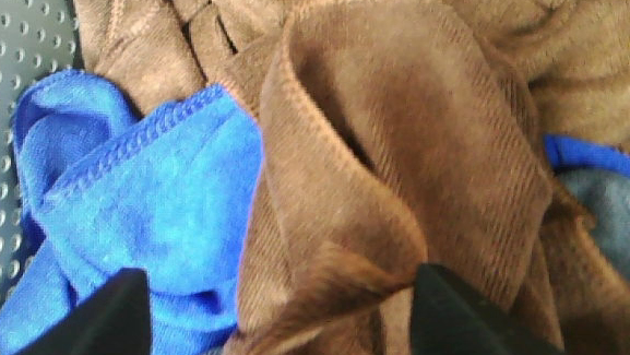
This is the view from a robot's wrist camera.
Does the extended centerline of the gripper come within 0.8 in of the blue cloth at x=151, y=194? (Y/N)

N

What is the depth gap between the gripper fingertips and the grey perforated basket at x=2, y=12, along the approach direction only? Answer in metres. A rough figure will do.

0.09

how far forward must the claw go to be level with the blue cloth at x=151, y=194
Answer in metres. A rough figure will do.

0.08

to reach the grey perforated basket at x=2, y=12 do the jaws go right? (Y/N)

N

